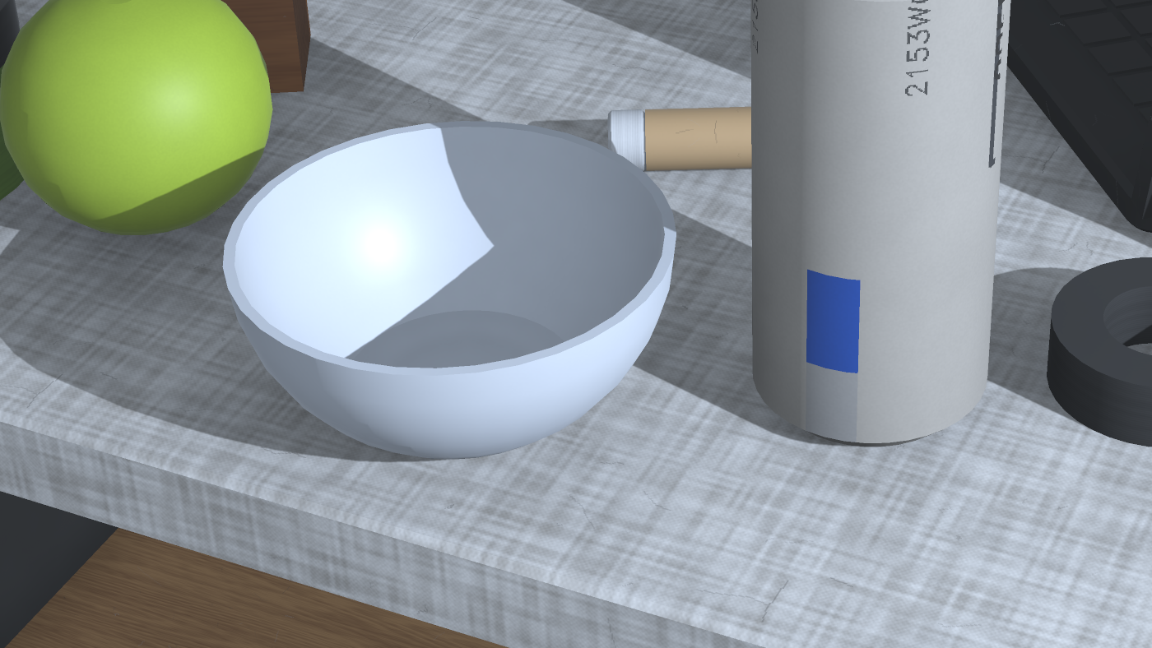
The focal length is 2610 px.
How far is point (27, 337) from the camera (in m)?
0.729
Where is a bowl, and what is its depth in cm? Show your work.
Pixel: (452, 283)
Opposite edges: (228, 290), (668, 290)
Span in pixels = 668 − 228 = 440 px
Actual span ≈ 11.1 cm
Distance from the camera = focal length × actual span ÷ span in pixels = 2610 × 11.1 ÷ 440 = 65.8 cm
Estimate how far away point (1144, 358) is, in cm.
66.8
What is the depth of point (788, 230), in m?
0.639
